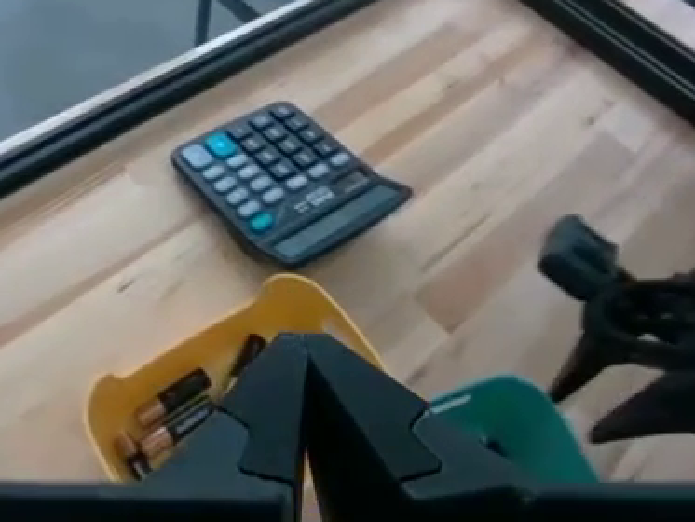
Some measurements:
* **depth to the yellow bin seen at <166, 405>:** 345 mm
* **depth at the black frame rail seen at <28, 161>:** 401 mm
* **measured depth of the point at <530, 38>:** 650 mm
* **the point at <25, 301> camera depth:** 363 mm
* **camera-to-point at <427, 222> distance:** 488 mm
